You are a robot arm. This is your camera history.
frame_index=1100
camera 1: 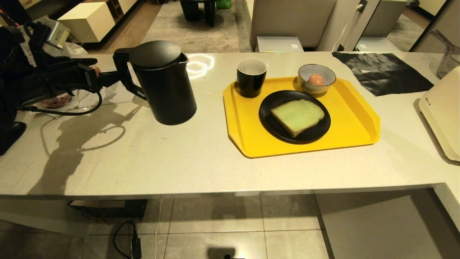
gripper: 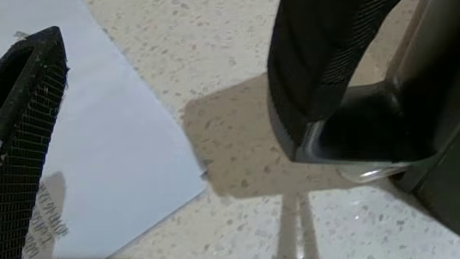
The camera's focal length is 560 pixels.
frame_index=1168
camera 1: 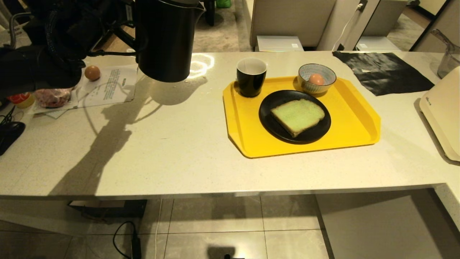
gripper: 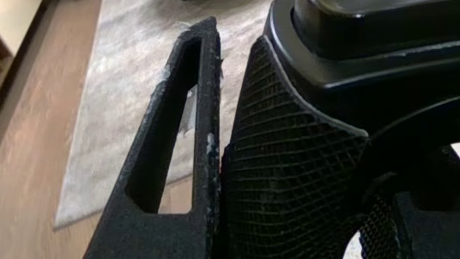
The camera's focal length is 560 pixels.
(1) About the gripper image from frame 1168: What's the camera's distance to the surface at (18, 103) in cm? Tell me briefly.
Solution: It's about 286.7 cm away.
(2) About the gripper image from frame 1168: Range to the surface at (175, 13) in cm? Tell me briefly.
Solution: About 291.2 cm.
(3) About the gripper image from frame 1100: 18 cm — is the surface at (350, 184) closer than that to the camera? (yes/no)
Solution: No.
